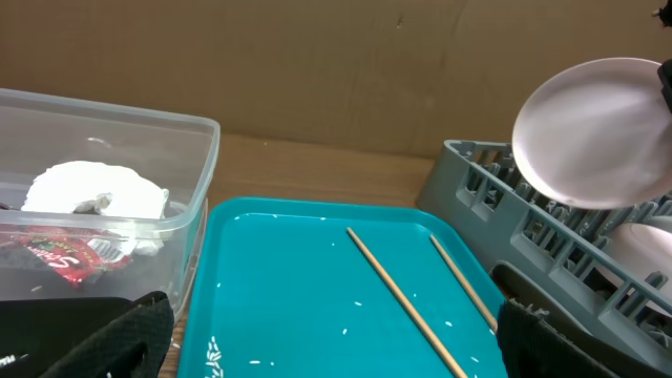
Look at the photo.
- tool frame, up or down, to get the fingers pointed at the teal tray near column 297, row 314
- Down
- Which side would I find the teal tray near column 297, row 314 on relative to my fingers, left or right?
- Left
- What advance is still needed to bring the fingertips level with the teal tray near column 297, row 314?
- 5.7 in
